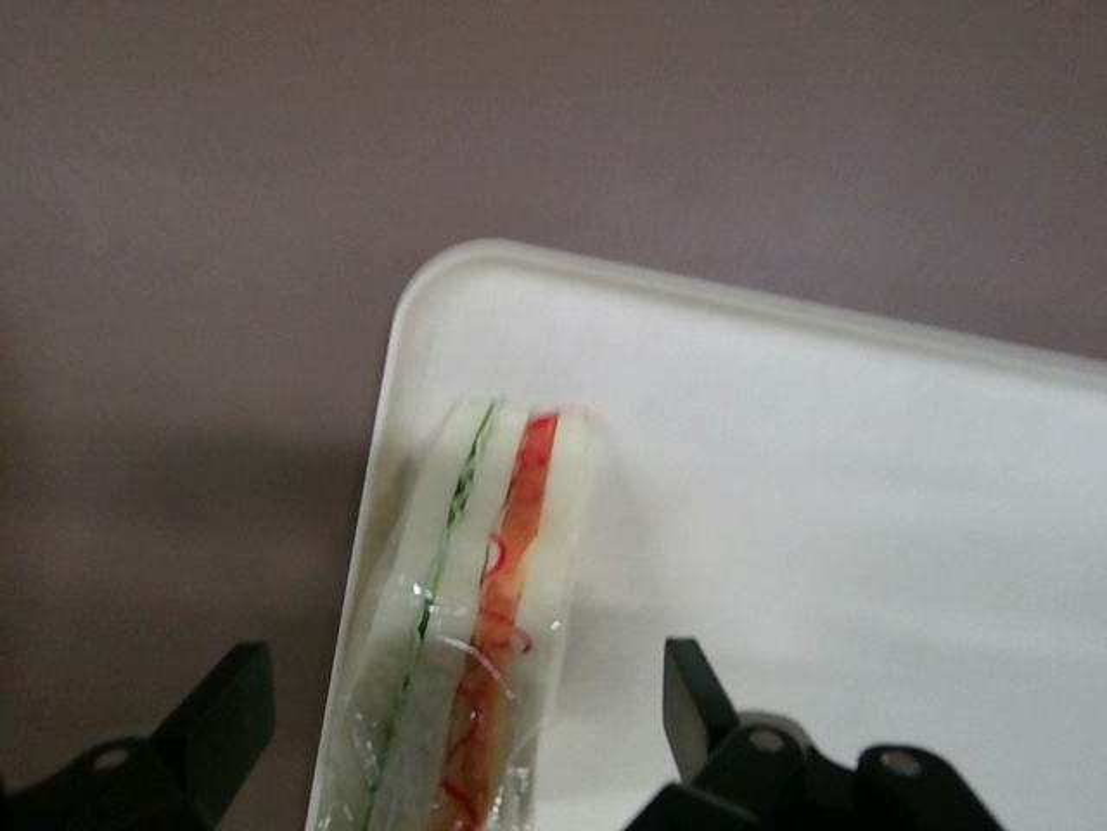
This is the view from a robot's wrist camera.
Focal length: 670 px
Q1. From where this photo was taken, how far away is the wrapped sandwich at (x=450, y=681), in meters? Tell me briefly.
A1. Approximately 0.192 m.

